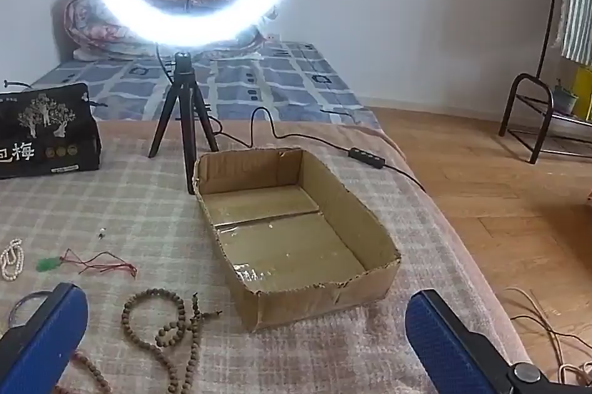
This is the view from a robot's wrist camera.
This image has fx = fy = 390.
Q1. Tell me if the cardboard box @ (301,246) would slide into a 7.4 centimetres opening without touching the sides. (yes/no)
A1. no

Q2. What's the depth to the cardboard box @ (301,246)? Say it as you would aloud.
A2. forty-six centimetres

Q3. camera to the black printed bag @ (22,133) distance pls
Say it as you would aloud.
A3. fifty-four centimetres

